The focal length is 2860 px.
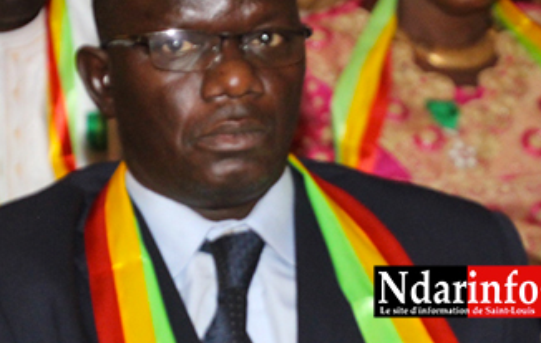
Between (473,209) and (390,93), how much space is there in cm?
220

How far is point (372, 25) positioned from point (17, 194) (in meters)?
1.12

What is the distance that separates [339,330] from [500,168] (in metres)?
2.48

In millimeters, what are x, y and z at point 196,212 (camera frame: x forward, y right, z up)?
(4549, -117, -66)

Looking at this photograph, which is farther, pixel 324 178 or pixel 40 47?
pixel 40 47

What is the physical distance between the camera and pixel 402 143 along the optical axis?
22.3 ft

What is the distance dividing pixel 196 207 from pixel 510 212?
2309 millimetres

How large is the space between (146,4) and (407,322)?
64cm

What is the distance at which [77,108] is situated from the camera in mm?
6484

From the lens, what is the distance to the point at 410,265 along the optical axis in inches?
179

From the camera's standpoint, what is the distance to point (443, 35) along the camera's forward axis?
7.12m

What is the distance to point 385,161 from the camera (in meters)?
6.73

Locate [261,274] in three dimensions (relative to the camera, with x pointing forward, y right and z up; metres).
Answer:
(4.51, -0.01, -0.16)

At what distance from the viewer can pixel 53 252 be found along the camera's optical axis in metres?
4.42

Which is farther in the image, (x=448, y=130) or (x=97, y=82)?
(x=448, y=130)

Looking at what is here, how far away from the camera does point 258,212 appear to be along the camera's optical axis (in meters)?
4.51

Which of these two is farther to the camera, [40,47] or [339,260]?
[40,47]

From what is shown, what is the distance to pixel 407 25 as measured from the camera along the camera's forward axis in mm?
7161

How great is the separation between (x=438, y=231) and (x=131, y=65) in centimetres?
59

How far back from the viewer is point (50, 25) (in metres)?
6.51

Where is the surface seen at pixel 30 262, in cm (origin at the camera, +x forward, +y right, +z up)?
(435, -37, -14)
